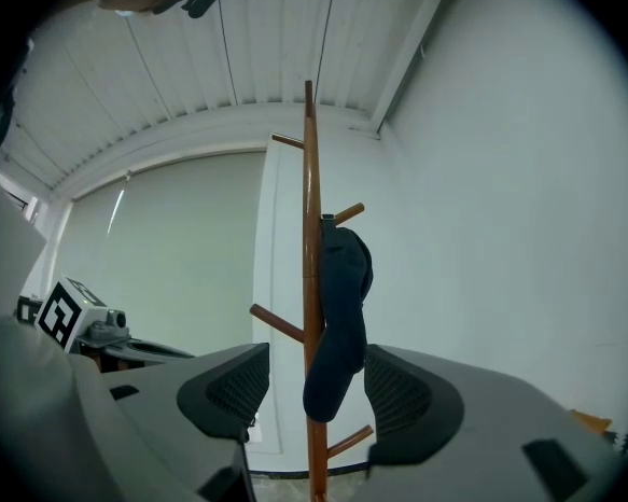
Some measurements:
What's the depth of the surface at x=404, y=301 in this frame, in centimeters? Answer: 82.5
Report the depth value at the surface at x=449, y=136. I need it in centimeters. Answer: 64.5
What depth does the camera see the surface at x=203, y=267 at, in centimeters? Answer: 89.6
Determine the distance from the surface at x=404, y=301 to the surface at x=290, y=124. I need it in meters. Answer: 1.530
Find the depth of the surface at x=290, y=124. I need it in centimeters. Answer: 115.0
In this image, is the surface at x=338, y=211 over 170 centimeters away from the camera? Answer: No.
